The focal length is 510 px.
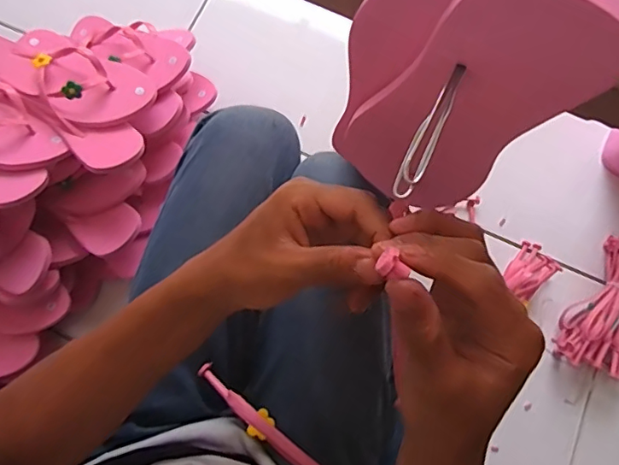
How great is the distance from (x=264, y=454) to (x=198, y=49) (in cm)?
66.5

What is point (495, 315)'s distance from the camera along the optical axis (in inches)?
9.60

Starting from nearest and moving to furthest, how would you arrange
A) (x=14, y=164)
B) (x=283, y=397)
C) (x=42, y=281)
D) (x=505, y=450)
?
(x=283, y=397)
(x=14, y=164)
(x=42, y=281)
(x=505, y=450)

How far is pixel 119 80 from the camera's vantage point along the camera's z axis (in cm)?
62.2

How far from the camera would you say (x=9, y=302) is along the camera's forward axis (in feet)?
2.122

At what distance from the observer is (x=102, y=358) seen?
0.349m

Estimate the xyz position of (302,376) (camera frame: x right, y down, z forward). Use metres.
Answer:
(-0.006, 0.119, 0.464)

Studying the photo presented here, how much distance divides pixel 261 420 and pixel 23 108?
43.1 cm

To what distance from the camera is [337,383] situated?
1.461ft

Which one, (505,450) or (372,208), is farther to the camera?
(505,450)

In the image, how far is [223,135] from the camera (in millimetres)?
483

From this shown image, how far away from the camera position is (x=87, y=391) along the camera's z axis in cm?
35.9

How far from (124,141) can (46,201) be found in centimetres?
13.1

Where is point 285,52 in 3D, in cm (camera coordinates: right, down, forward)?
(-4.4, -33.2, 89.7)

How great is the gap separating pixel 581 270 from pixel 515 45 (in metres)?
0.688

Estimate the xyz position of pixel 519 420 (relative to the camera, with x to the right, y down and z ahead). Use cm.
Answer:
(29.1, 25.1, 75.6)

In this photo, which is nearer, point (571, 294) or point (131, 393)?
point (131, 393)

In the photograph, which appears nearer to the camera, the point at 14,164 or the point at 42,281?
the point at 14,164

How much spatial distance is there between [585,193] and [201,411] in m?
0.661

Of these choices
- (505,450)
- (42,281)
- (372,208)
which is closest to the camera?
(372,208)

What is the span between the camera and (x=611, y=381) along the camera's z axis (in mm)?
758

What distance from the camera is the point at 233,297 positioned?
31.5cm

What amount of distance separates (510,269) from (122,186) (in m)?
0.560
